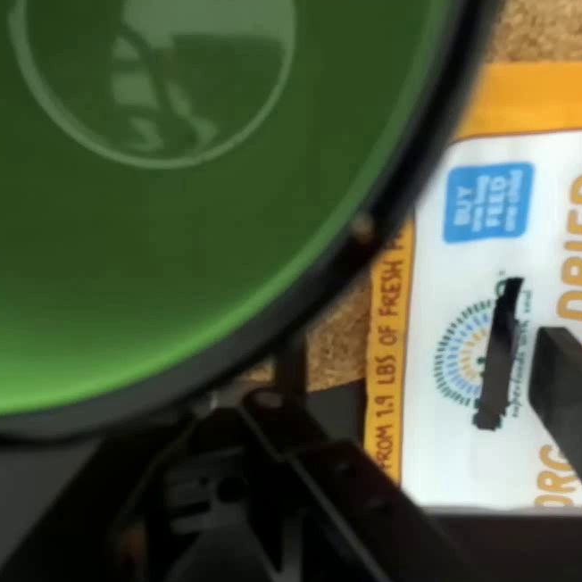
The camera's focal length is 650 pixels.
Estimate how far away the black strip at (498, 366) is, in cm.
17.4
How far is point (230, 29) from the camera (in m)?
0.151
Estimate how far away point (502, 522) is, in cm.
9.3
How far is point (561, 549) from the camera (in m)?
0.088
